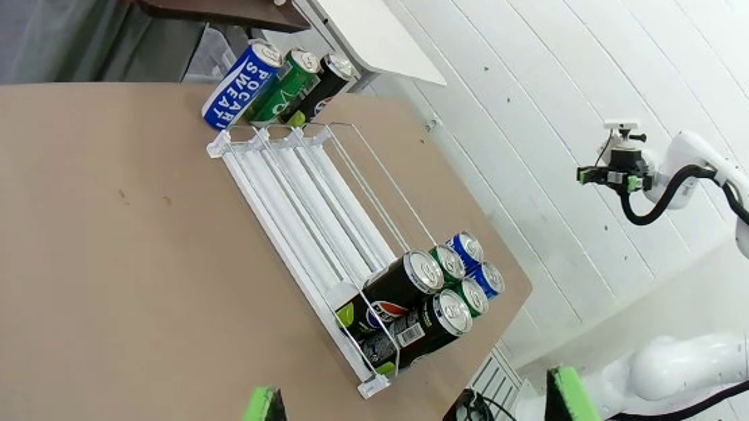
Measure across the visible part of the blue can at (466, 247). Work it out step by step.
True size ≈ 5.0 cm
Edge pixels: (456, 235), (479, 263)
Apparent size = sqrt((479 - 456)^2 + (263 - 235)^2) = 36 px
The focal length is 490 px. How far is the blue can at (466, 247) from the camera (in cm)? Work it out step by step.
Depth = focal length * true size / apparent size = 490 * 5.0 / 36 = 68.1 cm
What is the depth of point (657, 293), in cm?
193.5
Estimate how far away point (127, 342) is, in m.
0.373
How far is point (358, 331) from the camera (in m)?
0.575
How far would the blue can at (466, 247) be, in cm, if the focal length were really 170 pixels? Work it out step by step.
Depth = focal length * true size / apparent size = 170 * 5.0 / 36 = 23.6 cm
